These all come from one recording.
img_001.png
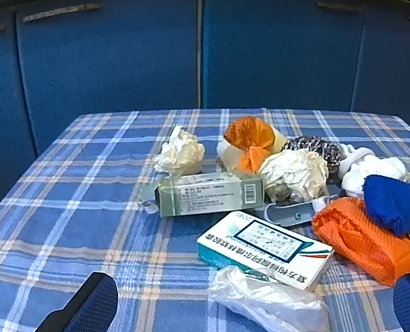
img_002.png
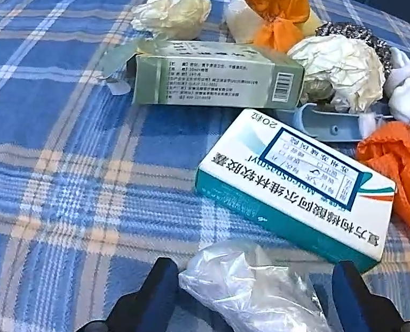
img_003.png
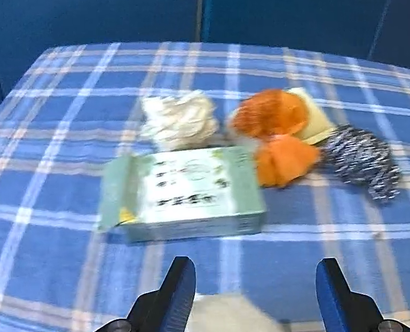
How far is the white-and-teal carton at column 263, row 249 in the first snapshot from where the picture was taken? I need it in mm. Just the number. 227
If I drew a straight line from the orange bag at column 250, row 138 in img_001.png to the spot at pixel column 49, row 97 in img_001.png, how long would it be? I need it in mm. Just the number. 467
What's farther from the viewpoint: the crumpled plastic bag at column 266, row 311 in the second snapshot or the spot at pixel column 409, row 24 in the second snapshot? spot at pixel column 409, row 24 in the second snapshot
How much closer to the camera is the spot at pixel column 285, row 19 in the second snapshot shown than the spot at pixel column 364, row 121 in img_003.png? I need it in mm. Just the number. 71
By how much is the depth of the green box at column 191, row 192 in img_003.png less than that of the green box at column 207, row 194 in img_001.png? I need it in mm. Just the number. 64
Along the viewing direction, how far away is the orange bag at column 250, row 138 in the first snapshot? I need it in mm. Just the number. 344
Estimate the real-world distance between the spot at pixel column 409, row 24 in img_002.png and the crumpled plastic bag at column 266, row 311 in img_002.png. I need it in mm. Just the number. 474
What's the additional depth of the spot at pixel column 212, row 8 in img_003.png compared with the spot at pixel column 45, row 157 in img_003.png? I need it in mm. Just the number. 291
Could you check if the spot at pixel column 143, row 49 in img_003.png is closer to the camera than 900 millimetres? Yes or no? yes
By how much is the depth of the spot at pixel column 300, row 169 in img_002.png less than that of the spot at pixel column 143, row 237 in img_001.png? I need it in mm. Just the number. 129
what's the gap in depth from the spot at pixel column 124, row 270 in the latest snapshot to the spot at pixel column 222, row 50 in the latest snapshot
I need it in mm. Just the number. 195
